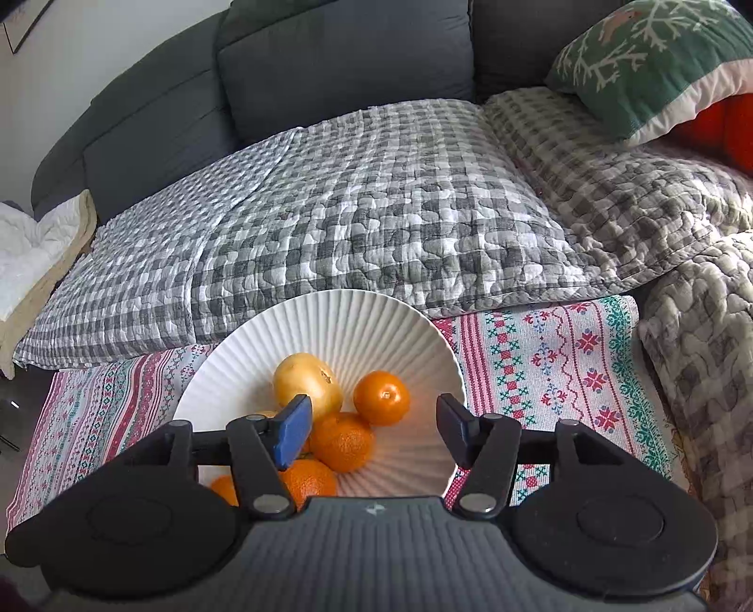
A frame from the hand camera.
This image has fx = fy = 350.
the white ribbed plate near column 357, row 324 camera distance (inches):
9.8
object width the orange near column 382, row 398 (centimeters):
3.2
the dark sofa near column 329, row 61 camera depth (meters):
0.539
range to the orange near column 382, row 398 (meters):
0.188
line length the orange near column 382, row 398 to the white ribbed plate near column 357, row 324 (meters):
0.073
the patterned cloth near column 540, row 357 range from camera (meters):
0.207
